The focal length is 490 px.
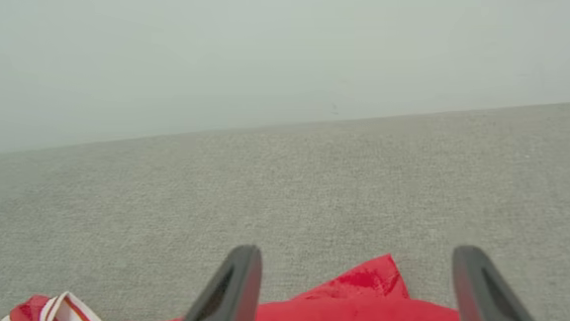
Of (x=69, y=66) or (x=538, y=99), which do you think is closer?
(x=538, y=99)

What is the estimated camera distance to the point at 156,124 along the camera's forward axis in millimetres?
764

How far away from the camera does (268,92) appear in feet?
2.295

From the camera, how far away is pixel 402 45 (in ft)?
2.056

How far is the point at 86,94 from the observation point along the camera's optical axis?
0.767 metres

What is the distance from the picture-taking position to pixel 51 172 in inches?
20.89

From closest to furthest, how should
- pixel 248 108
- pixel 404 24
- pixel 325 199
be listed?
pixel 325 199 → pixel 404 24 → pixel 248 108

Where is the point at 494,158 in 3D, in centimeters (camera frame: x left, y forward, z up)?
(-16.9, 37.8, 0.4)

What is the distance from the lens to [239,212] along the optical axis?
379 millimetres

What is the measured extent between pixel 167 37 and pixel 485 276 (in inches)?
25.91

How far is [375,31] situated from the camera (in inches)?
24.65

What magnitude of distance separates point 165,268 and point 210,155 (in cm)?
17.0

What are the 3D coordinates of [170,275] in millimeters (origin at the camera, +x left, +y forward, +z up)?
(76, 331, -77)

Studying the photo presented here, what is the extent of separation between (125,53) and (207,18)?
0.434ft

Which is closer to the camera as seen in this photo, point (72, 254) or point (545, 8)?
point (72, 254)

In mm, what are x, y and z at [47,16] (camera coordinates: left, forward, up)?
(311, 718, 188)

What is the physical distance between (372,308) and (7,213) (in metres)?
0.376

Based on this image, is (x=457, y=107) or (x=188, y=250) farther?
(x=457, y=107)

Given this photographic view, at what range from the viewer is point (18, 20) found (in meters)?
0.732

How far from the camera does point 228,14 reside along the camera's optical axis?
66.1 cm

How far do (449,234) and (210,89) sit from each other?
0.485 meters

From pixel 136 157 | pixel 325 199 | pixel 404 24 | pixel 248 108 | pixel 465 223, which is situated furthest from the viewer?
pixel 248 108

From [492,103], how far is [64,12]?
578 mm
